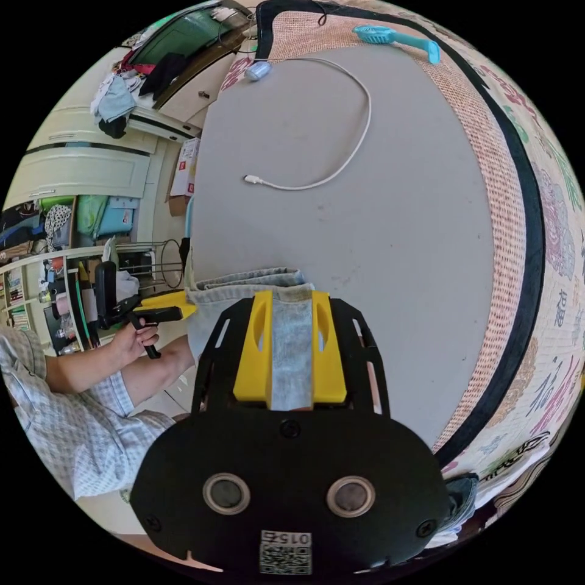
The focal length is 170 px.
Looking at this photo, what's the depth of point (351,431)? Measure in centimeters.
4.3 cm
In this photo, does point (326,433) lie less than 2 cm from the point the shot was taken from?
nope
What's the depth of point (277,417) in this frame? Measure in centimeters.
4.7 cm
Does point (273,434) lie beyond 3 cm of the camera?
yep
